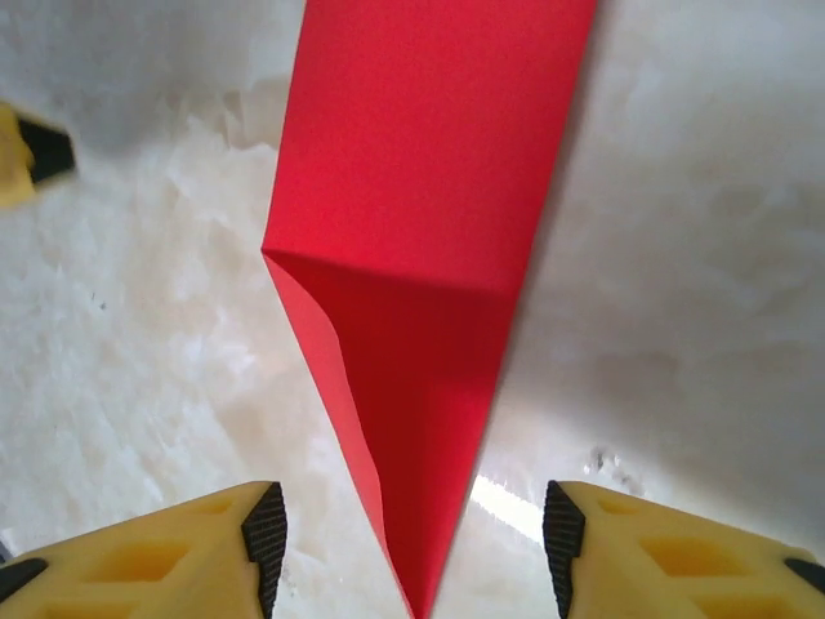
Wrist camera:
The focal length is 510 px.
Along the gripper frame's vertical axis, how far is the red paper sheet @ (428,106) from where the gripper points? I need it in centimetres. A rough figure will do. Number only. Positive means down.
-6

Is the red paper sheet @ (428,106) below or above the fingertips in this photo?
above

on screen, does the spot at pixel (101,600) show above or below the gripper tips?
below

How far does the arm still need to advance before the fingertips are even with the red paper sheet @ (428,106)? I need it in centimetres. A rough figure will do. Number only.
9

